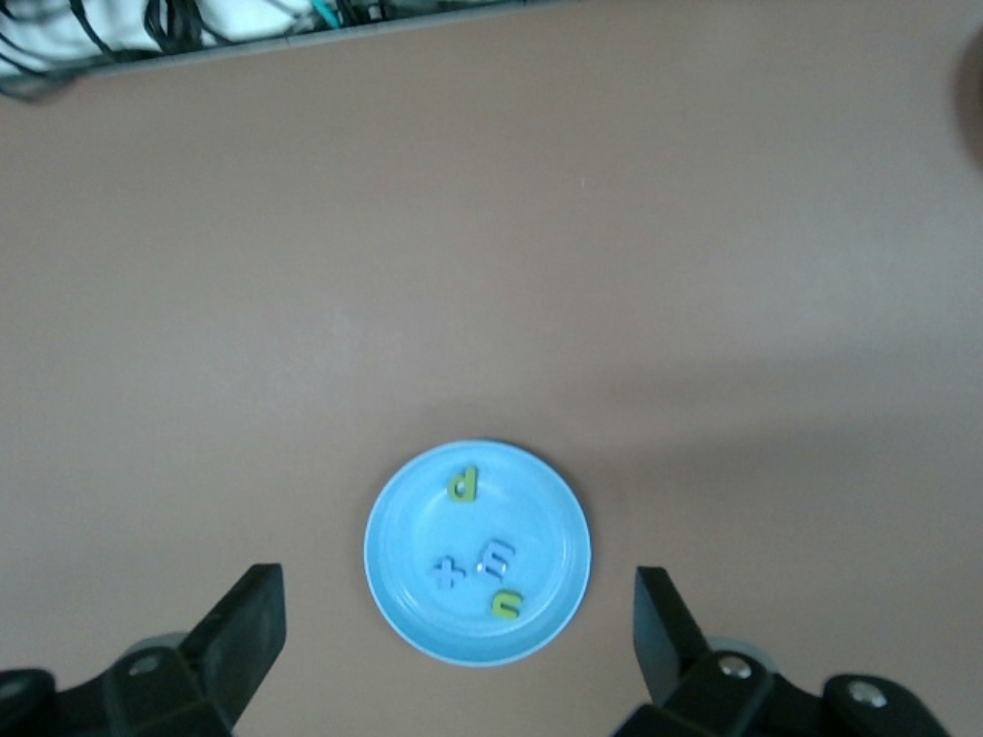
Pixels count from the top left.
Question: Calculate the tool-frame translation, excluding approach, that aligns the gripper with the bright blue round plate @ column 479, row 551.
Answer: 0.2 inches left / 5.2 inches down

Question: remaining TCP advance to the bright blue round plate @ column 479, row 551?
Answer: 14.5 inches

